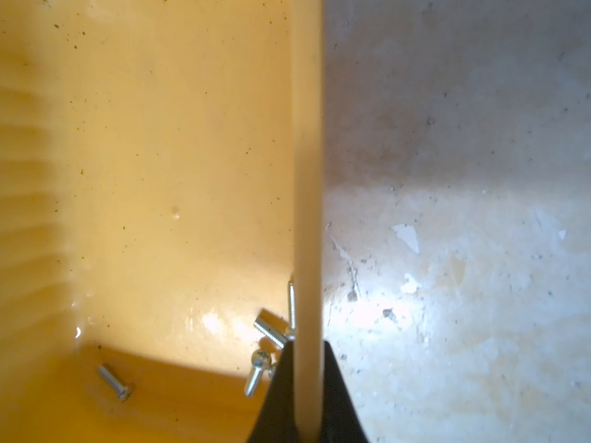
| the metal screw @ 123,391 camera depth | 0.189 meters |
